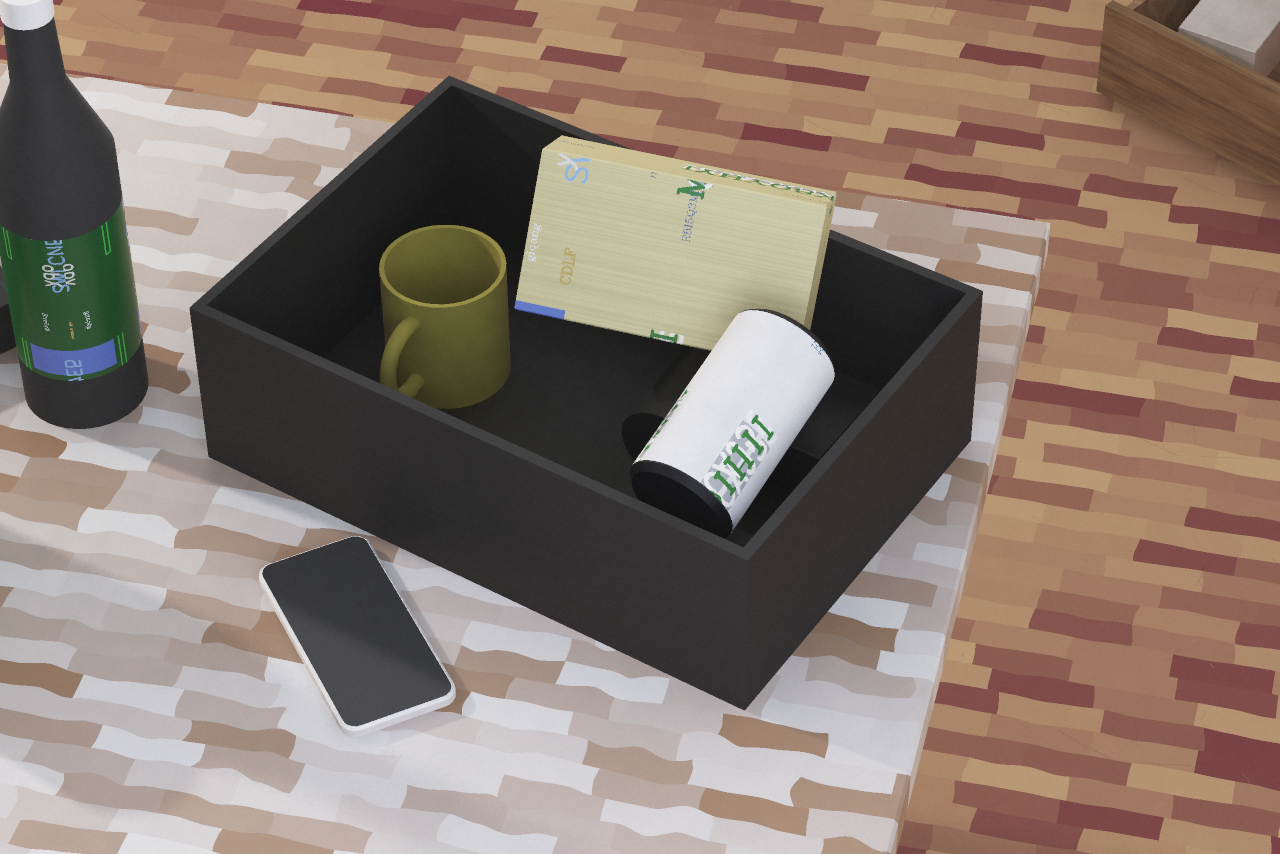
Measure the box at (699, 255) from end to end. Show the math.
True size ≈ 16.9 cm
Edge pixels: (530, 221), (819, 280)
Size in the image = √((819 − 530)² + (280 − 221)²) = 295 px
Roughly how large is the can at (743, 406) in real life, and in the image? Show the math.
True size ≈ 12.9 cm
Edge pixels: (671, 514), (800, 323)
Size in the image = √((800 − 671)² + (514 − 323)²) = 230 px
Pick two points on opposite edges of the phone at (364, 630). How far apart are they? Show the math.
True size ≈ 7.0 cm
Edge pixels: (304, 664), (407, 607)
Size in the image = √((407 − 304)² + (664 − 607)²) = 118 px
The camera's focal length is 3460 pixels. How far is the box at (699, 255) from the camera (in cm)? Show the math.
Depth = focal length × true size ÷ size in the image = 3460 × 16.9 ÷ 295 = 198.2 cm
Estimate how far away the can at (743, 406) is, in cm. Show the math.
Depth = focal length × true size ÷ size in the image = 3460 × 12.9 ÷ 230 = 194.1 cm
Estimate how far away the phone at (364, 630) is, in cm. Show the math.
Depth = focal length × true size ÷ size in the image = 3460 × 7.0 ÷ 118 = 205.3 cm
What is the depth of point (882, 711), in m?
1.935
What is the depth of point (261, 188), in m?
2.272
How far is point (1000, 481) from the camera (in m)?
3.047
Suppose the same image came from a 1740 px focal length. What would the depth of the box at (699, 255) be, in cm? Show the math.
Depth = focal length × true size ÷ size in the image = 1740 × 16.9 ÷ 295 = 99.7 cm
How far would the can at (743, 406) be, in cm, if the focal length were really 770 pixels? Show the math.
Depth = focal length × true size ÷ size in the image = 770 × 12.9 ÷ 230 = 43.2 cm
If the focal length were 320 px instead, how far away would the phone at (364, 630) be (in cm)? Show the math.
Depth = focal length × true size ÷ size in the image = 320 × 7.0 ÷ 118 = 19.0 cm
